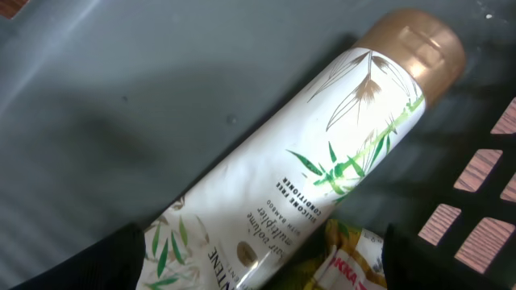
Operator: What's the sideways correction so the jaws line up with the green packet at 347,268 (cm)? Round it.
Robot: Looks like 4 cm to the right.
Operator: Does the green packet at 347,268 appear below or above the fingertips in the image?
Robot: The green packet at 347,268 appears below the fingertips in the image.
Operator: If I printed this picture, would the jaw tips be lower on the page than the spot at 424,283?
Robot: No.
